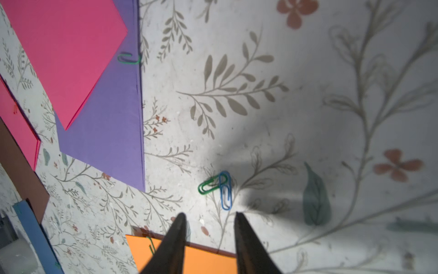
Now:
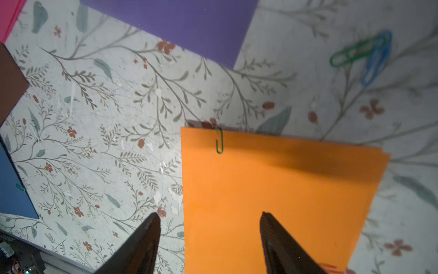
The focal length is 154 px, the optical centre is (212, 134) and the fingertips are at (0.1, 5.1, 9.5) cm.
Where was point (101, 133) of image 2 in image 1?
[89, 230]
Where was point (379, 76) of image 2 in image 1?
[234, 203]
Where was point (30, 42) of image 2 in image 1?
[45, 171]
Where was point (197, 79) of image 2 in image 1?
[128, 197]
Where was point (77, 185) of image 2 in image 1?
[86, 267]
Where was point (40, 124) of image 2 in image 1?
[59, 221]
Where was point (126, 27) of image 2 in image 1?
[85, 164]
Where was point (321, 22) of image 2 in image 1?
[182, 162]
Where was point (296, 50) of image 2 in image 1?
[176, 181]
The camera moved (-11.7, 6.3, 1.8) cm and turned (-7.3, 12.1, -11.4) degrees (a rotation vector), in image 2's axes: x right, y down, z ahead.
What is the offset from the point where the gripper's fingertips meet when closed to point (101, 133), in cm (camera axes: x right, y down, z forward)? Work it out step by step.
Match in image 1: (89, 230)
Lens distortion: small
Corrected for the turn = (89, 230) rotated by (7.3, -12.1, 11.4) degrees = (16, 190)
Shift in x = 16 − 101 = -85 px
Pixels from centre = 16 − 212 = -196 px
Depth = (focal length × move right − pixels from centre × move ahead) ÷ shift = (154 × (-11.7) − (-196) × 1.8) ÷ (-85) = (-1801.8 − (-352.8)) ÷ (-85) = -1449 ÷ (-85) = 17.0 cm
Right of the camera = (x − centre x) × depth ÷ focal length = (101 − 212) × 17.0 ÷ 154 = -12.3 cm
Down from the camera = (y − centre y) × depth ÷ focal length = (133 − 134) × 17.0 ÷ 154 = -0.1 cm
Offset = (right, down, depth) − fingertips = (-12.3, -0.1, 17.0) − (0.1, 5.1, 9.5) = (-12.4, -5.2, 7.5) cm
Would closing now pinch that exact spot? no
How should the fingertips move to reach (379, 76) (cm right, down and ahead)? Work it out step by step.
Match in image 1: (234, 203)
Lens distortion: small
Corrected for the turn = (234, 203) rotated by (7.3, -12.1, 11.4) degrees = (190, 180)
Shift in x = 190 − 379 = -189 px
Pixels from centre = 190 − 212 = -22 px
Depth = (focal length × move right − pixels from centre × move ahead) ÷ shift = (154 × (-11.7) − (-22) × 1.8) ÷ (-189) = (-1801.8 − (-39.6)) ÷ (-189) = -1762.2 ÷ (-189) = 9.3 cm
Right of the camera ≈ 10.2 cm
Down from the camera ≈ -3.3 cm
Offset = (right, down, depth) − fingertips = (10.2, -3.3, 9.3) − (0.1, 5.1, 9.5) = (10.1, -8.4, -0.2) cm
Would closing now pinch that exact spot? no
